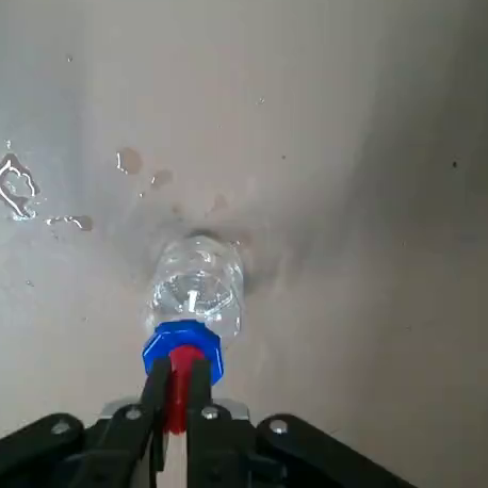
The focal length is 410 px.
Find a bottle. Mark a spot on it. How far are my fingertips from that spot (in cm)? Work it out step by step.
Where the fingertips would meet: at (183, 378), depth ~ 15.6 cm
Bottle: at (194, 311), depth ~ 20.0 cm
Forward = object depth - fingertip depth = 20.0 - 15.6 = 4.4 cm
Right of the fingertips ~ 0.3 cm
Down from the fingertips ~ -1.7 cm
Distance = sqrt(forward**2 + right**2 + down**2) = sqrt(4.4**2 + 0.3**2 + (-1.7)**2) = 4.7 cm
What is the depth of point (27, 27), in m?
0.24
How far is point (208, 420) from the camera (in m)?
0.10
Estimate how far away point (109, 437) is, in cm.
9.8
